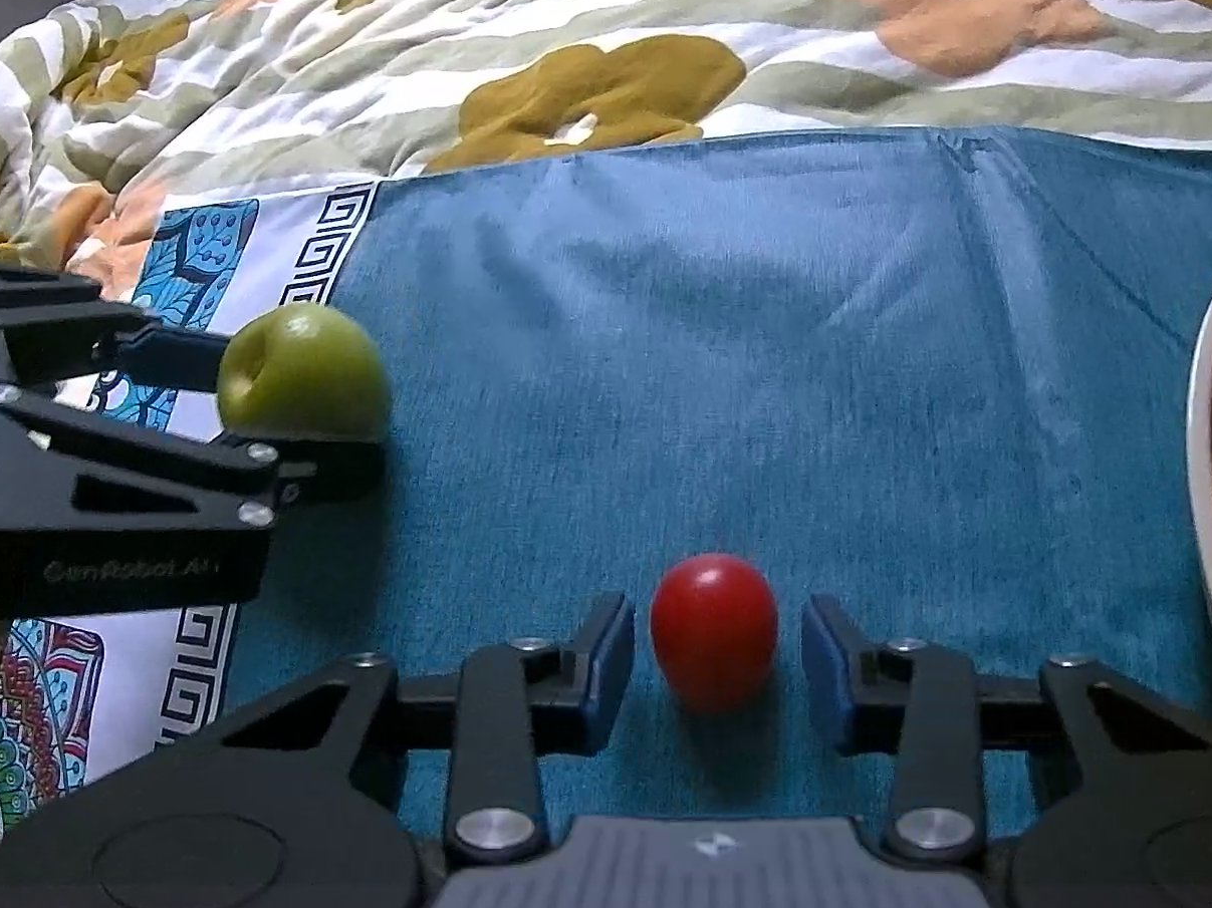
Prompt: Turn the image upside down: which of the tomato @ (715, 621) or the green apple @ (302, 371) would now appear lower?
Response: the green apple

Prompt: If the gripper ignored the item closer to the image's top edge, which of the green apple @ (302, 371) or the tomato @ (715, 621) would it pick?
Response: the tomato

Prompt: If this photo were rotated 90 degrees clockwise, would the green apple @ (302, 371) end up above or below the tomato @ (715, 621)?
Response: above

Prompt: If I poke the green apple @ (302, 371) on its left side, will it slide toward the centre of the photo?
Response: yes

